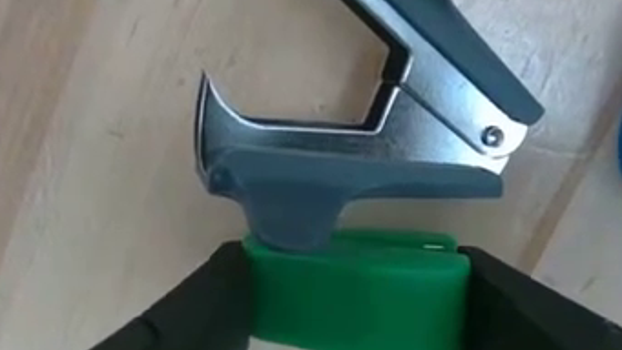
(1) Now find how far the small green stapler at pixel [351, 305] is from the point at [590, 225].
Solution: 53 mm.
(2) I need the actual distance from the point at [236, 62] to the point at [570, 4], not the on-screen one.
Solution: 61 mm.
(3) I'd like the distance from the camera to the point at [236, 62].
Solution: 107 mm.
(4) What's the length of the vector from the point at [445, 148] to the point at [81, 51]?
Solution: 67 mm.
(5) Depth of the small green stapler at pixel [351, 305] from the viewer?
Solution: 94 mm.
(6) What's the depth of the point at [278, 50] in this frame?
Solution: 107 mm.
